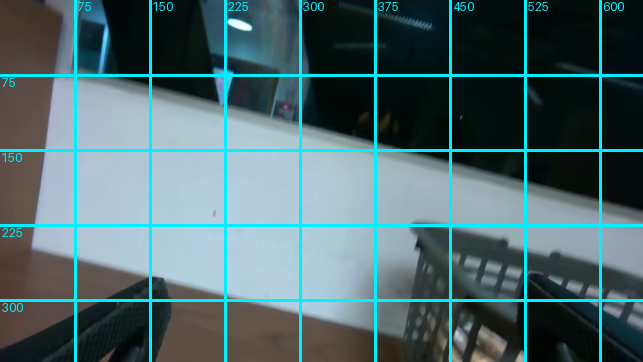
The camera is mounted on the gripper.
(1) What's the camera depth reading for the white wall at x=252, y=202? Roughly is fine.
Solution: 0.65 m
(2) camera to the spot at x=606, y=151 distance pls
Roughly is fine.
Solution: 0.67 m
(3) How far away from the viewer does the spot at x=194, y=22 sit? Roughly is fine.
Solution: 0.63 m
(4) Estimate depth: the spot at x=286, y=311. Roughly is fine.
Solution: 0.68 m
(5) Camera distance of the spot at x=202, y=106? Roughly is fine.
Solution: 0.63 m
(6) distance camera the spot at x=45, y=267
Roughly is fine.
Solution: 0.62 m
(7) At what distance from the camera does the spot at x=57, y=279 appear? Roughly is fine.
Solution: 0.59 m
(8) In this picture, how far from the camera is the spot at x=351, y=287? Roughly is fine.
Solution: 0.68 m
